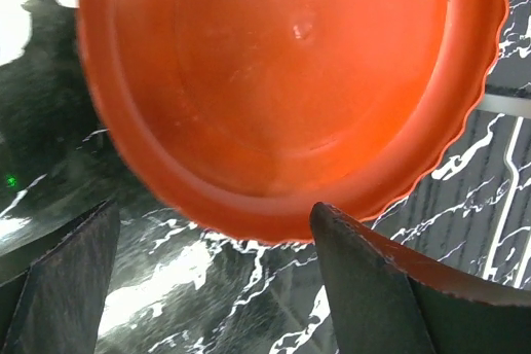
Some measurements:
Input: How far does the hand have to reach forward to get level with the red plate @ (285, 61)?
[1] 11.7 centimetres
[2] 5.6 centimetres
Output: 2
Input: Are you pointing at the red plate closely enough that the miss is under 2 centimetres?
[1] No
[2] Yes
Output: 1
